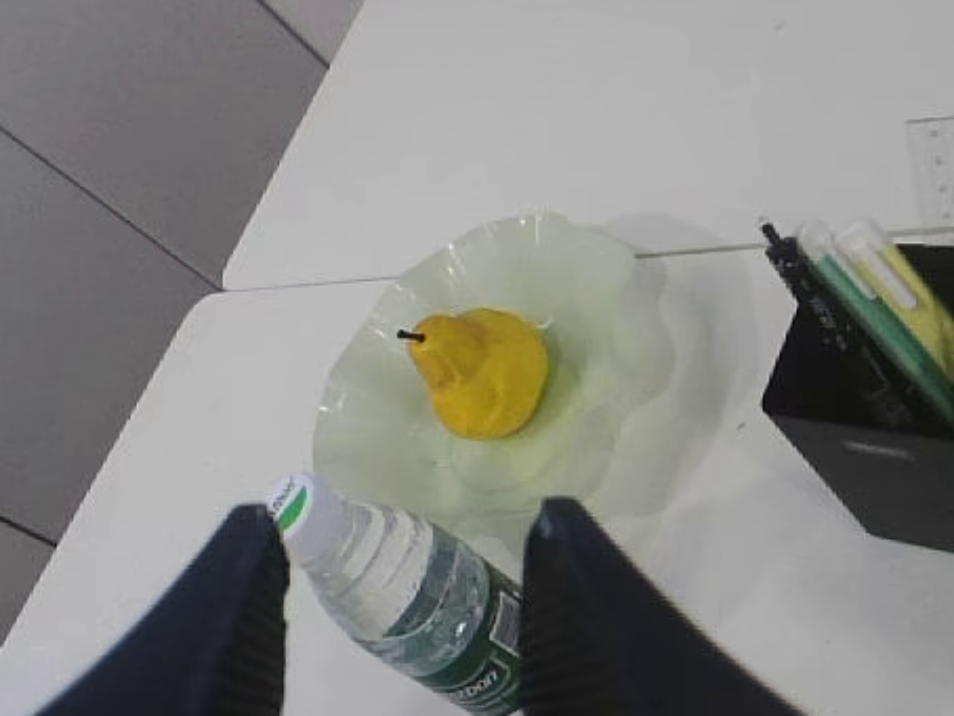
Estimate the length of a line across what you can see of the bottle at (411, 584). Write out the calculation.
Real span ≈ 5.6 cm
Opposite edges: (370, 649), (446, 531)
Span in pixels = √((446 - 370)² + (649 - 531)²) = 140 px
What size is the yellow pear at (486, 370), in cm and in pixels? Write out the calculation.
Real span ≈ 7.2 cm
Opposite edges: (460, 314), (514, 430)
Span in pixels = √((514 - 460)² + (430 - 314)²) = 128 px
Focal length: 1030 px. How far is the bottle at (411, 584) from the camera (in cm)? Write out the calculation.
Distance from the camera = focal length × real span / span in pixels = 1030 × 5.6 / 140 = 41.2 cm
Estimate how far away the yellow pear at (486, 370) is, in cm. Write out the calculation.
Distance from the camera = focal length × real span / span in pixels = 1030 × 7.2 / 128 = 57.9 cm
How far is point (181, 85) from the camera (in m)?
1.51
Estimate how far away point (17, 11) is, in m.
1.34
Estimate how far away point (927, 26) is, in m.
0.57
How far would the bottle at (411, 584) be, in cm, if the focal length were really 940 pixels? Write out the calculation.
Distance from the camera = focal length × real span / span in pixels = 940 × 5.6 / 140 = 37.6 cm
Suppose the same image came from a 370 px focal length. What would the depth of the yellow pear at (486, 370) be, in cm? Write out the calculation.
Distance from the camera = focal length × real span / span in pixels = 370 × 7.2 / 128 = 20.8 cm
